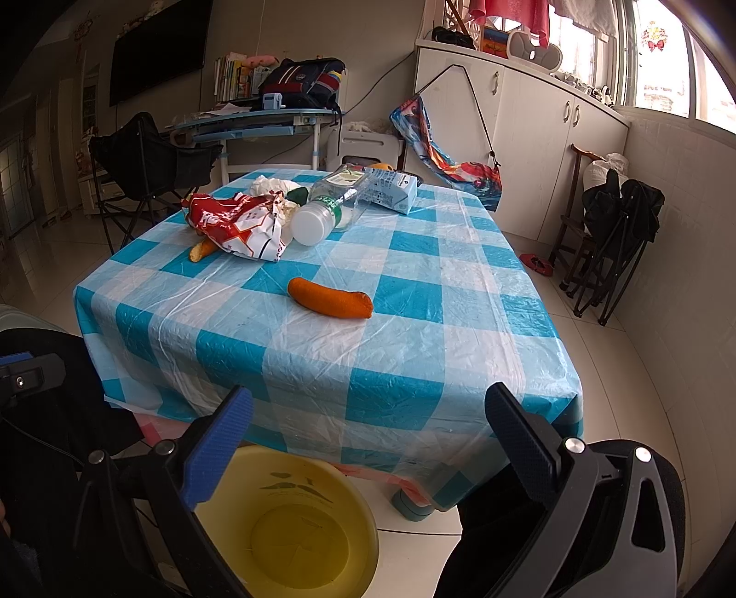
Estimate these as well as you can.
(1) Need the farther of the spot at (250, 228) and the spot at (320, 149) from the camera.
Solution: The more distant is the spot at (320, 149).
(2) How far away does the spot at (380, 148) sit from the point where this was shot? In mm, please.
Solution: Depth: 1218 mm.
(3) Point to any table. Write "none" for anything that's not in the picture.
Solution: (414, 368)
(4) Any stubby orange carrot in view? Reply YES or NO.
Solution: YES
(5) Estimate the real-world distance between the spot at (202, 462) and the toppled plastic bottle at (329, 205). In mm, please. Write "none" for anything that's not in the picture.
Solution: It comes to 263 mm.
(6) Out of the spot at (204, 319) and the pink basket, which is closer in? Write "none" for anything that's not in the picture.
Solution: none
